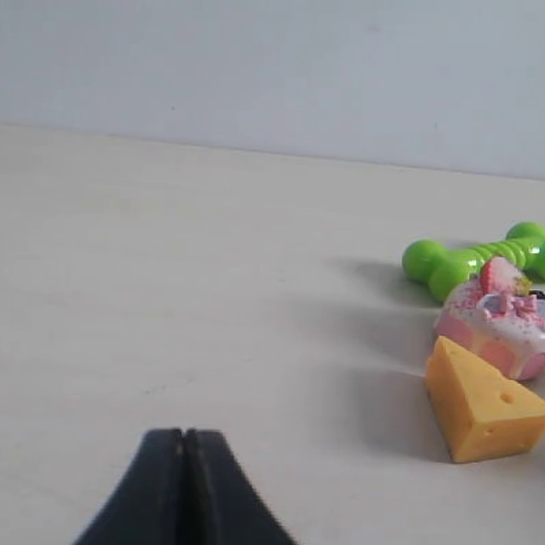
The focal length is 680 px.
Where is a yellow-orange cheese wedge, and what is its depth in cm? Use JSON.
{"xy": [487, 402], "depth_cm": 33.7}
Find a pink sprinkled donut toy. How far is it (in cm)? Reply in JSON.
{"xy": [498, 321], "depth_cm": 38.2}
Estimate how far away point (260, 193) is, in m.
0.60
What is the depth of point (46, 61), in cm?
64.6
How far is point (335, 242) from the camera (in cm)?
53.6
